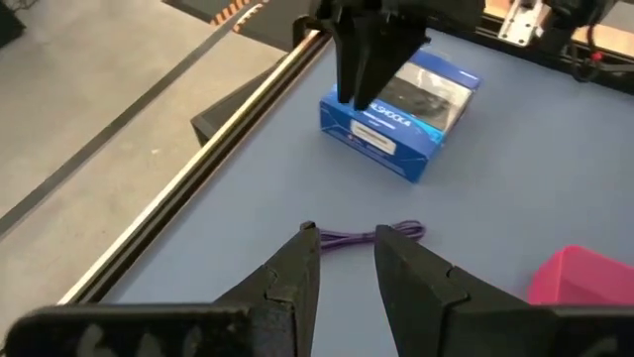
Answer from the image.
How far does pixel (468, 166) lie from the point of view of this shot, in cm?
47.1cm

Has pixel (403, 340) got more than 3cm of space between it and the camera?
yes

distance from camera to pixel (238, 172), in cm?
46.6cm

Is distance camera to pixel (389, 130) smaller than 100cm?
yes

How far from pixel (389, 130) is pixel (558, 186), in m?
0.261m

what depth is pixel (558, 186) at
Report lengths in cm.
45.3cm

